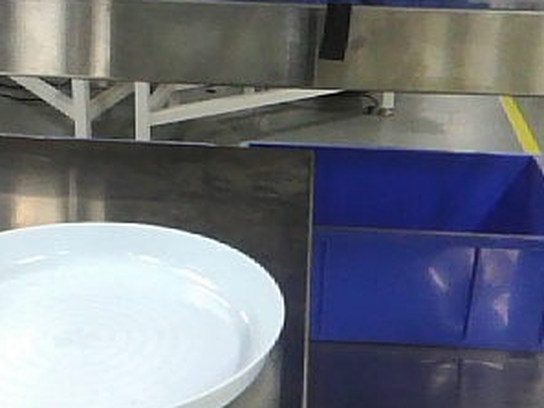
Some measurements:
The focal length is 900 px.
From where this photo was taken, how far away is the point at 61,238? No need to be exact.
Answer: roughly 46 cm
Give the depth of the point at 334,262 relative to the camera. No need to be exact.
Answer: roughly 113 cm
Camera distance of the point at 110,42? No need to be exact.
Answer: roughly 63 cm
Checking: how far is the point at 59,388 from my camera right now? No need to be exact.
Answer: roughly 36 cm
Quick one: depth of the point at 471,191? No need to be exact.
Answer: roughly 134 cm
